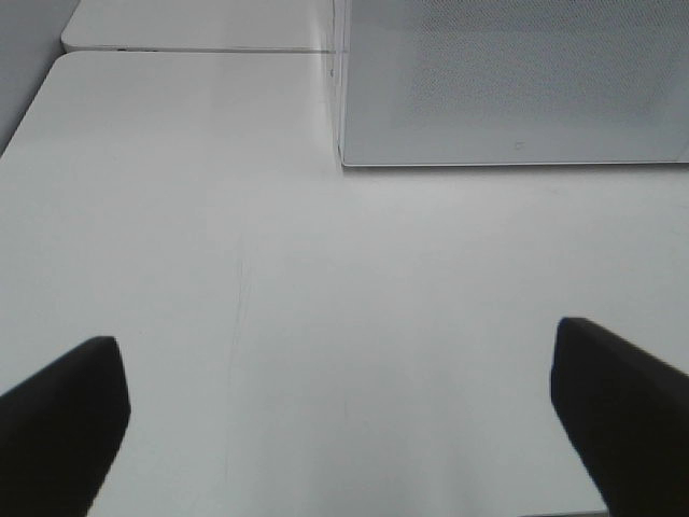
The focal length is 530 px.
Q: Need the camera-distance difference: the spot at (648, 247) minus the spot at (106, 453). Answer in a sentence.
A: Relative to the spot at (106, 453), the spot at (648, 247) is further back by 389 millimetres.
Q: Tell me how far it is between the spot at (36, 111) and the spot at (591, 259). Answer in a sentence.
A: The direct distance between the spot at (36, 111) and the spot at (591, 259) works out to 611 millimetres.
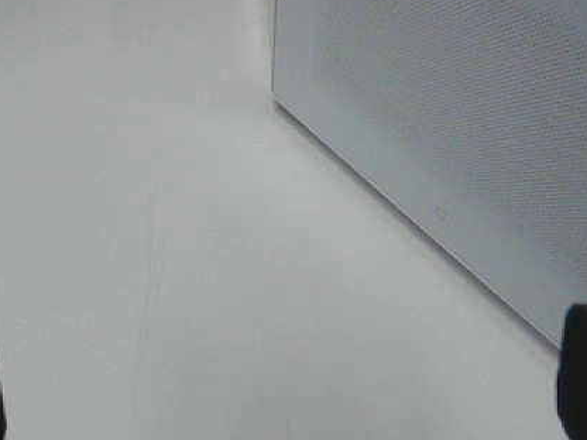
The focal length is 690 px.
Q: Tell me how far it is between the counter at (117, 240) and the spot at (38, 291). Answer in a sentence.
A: The direct distance between the counter at (117, 240) and the spot at (38, 291) works out to 59 millimetres.
